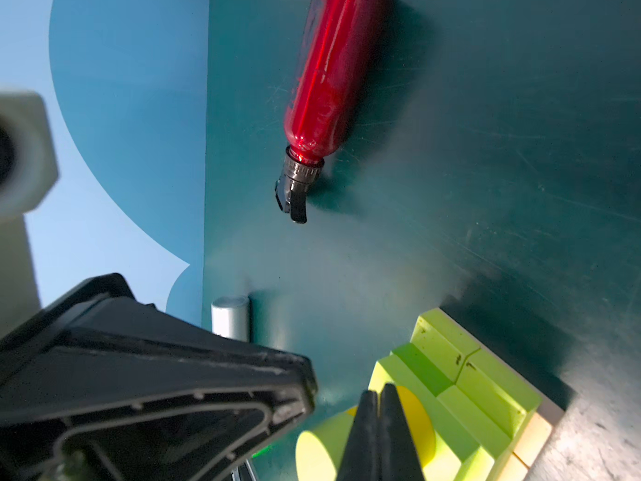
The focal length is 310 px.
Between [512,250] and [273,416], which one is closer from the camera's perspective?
[273,416]

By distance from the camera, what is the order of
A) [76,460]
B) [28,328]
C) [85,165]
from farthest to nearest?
[85,165] → [28,328] → [76,460]

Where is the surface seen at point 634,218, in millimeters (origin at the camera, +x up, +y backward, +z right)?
(7, -98, 116)

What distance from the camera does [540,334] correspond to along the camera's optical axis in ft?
0.43

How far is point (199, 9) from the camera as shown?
0.55 metres

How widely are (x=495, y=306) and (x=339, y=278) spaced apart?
0.14 metres

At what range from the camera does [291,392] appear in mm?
97

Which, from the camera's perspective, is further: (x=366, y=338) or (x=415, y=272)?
(x=366, y=338)

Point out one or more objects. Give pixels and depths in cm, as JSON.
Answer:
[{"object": "small white cylinder", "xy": [231, 315], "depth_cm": 43.3}, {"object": "red bottle", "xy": [332, 67], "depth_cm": 19.3}]

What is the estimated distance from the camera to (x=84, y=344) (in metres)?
0.11

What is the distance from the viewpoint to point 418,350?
15.6cm

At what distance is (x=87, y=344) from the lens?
109 millimetres

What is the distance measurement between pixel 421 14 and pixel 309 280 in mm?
223

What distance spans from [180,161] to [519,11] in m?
0.61

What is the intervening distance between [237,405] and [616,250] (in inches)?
5.61

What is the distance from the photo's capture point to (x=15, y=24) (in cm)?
49.0

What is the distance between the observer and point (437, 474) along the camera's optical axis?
0.12 metres

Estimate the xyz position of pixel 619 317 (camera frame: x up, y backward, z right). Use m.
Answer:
(-0.028, -0.105, 0.115)
